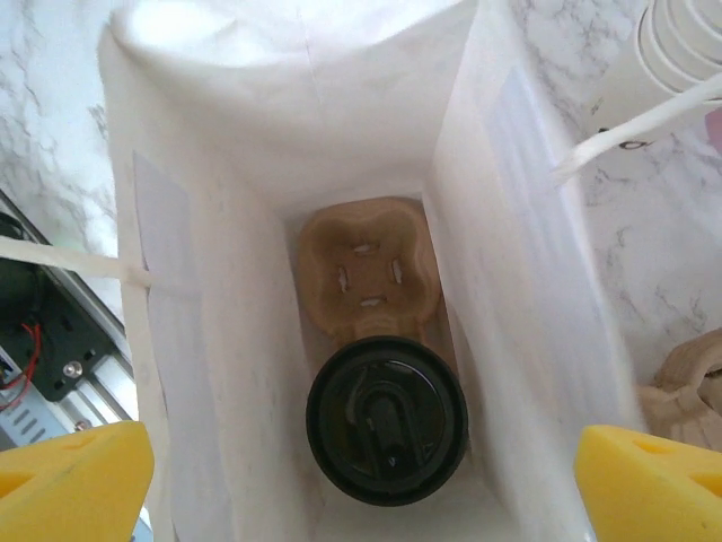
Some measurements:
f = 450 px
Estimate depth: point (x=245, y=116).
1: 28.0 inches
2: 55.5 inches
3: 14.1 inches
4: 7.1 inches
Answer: 4
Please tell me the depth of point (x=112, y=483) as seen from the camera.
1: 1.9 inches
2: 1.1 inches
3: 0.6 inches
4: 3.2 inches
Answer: 4
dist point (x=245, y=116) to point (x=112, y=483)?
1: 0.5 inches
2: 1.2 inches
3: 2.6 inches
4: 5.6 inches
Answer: 4
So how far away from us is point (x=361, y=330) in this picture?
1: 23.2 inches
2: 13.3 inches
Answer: 2
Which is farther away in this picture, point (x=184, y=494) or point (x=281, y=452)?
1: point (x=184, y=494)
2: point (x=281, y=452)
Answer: 2
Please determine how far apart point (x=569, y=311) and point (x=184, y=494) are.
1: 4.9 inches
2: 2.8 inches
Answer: 1
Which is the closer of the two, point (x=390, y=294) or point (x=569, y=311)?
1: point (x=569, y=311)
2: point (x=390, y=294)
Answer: 1
